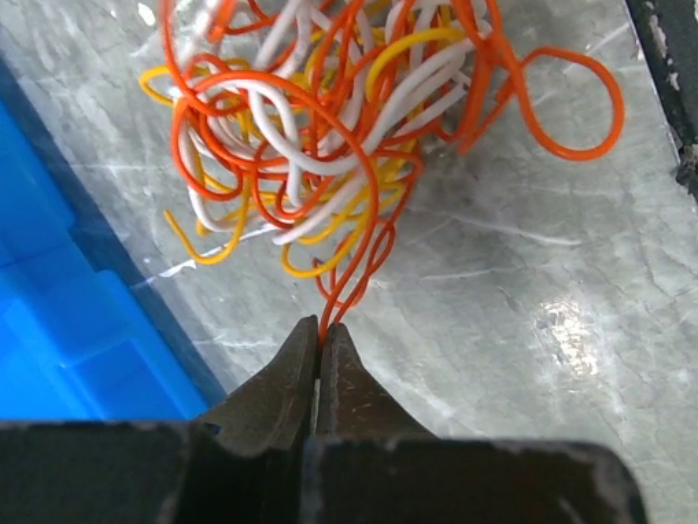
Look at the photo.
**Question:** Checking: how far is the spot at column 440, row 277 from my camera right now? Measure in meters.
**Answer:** 0.175

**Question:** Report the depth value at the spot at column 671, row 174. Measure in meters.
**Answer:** 0.138

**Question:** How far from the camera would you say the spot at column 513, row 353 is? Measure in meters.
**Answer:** 0.174

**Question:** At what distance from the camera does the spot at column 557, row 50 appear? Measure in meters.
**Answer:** 0.138

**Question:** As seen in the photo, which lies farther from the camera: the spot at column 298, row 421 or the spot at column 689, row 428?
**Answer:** spot at column 689, row 428

